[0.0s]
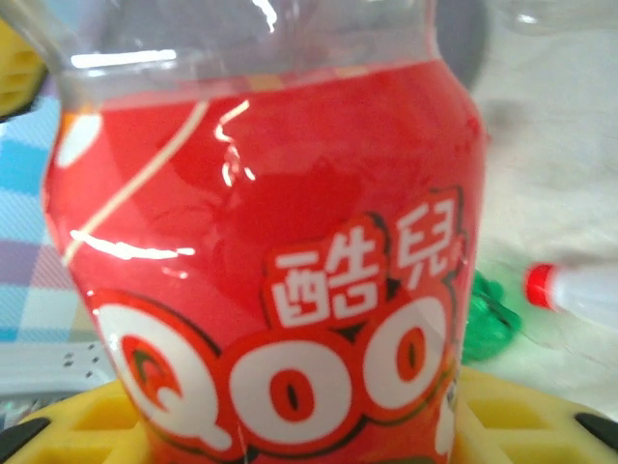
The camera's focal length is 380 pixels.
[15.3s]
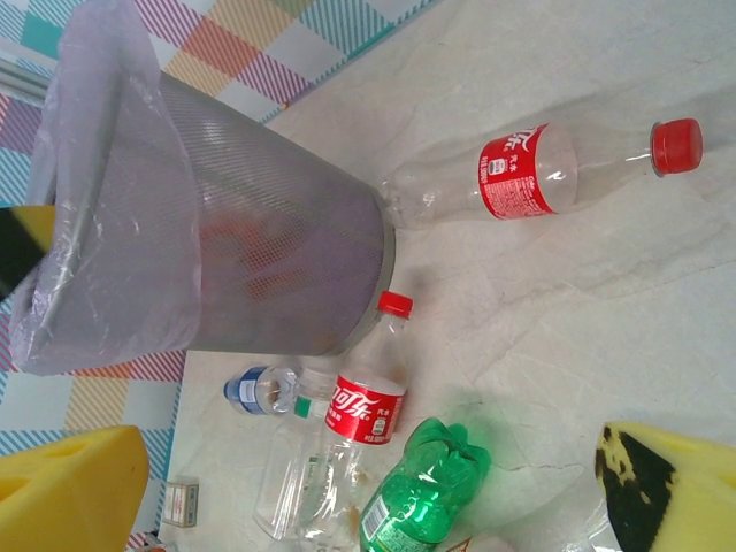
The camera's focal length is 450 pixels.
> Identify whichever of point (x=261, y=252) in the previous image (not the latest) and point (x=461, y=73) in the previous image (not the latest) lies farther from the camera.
point (x=461, y=73) in the previous image (not the latest)
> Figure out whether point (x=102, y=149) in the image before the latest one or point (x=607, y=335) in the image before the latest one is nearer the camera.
point (x=102, y=149) in the image before the latest one
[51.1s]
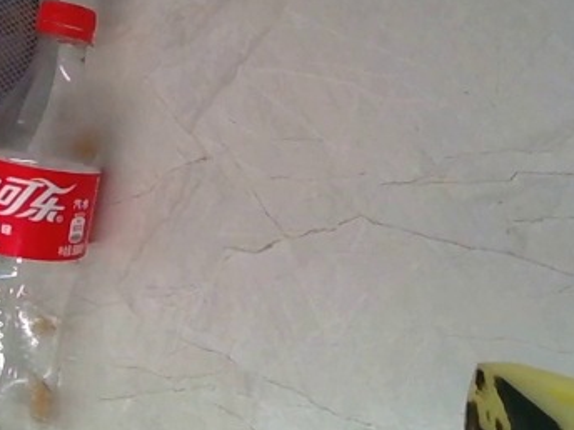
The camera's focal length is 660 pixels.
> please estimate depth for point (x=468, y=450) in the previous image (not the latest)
32.6 cm
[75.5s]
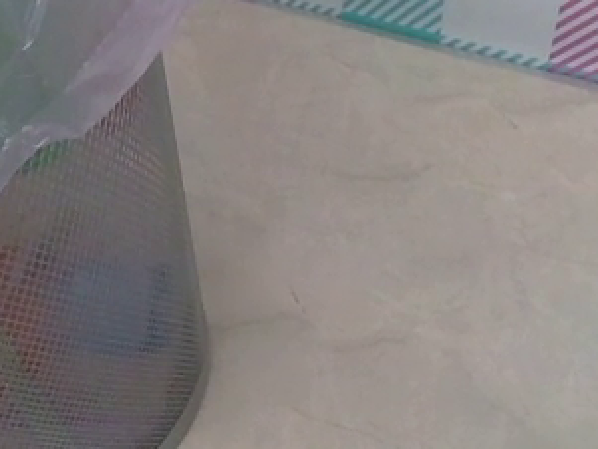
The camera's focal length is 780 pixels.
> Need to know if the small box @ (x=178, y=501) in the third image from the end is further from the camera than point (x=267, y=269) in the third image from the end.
yep
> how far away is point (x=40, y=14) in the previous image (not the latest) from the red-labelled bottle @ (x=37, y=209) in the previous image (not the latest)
10.0 cm
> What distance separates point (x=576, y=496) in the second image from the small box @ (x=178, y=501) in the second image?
60.2 cm
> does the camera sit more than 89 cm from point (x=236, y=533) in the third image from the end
nope
